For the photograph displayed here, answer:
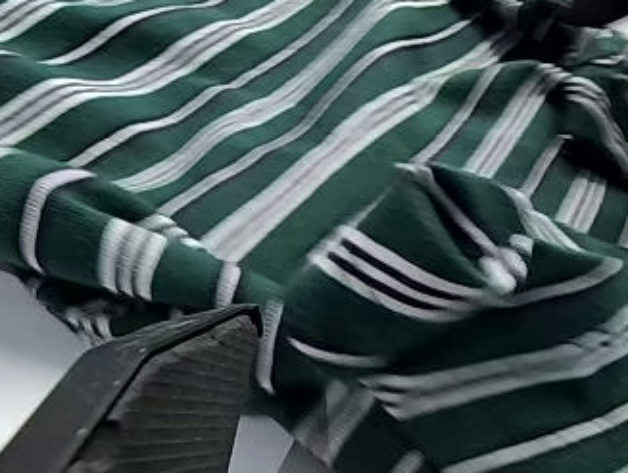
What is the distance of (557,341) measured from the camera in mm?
128

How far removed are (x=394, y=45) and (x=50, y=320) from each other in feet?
0.531

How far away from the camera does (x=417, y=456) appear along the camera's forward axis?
0.409ft

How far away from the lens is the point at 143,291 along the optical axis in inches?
5.30

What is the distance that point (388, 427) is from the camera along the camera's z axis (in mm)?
126

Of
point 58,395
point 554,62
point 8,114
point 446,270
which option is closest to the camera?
point 58,395

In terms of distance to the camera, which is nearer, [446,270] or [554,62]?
[446,270]

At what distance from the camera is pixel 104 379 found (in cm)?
6.9

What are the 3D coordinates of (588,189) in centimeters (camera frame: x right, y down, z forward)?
(9.9, -1.7, 20.2)

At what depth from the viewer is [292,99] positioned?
208 millimetres

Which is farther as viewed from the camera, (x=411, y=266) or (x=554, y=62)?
(x=554, y=62)

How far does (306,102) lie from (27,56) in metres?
0.085

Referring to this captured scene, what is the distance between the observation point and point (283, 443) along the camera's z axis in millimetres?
134

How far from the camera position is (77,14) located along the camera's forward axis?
0.208 metres

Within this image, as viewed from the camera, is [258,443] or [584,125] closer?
[258,443]

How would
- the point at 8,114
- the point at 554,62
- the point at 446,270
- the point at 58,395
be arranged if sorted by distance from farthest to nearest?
the point at 554,62, the point at 8,114, the point at 446,270, the point at 58,395

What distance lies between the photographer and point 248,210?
17.1cm

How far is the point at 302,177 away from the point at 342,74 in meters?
0.059

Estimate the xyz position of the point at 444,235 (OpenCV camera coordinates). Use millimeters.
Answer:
(28, 0, 120)

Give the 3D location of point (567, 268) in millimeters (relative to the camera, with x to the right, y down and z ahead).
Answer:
(57, 7, 124)

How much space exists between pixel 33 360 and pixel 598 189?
18.4 centimetres

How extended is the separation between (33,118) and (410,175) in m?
0.110

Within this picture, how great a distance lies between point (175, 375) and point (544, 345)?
3.51 inches
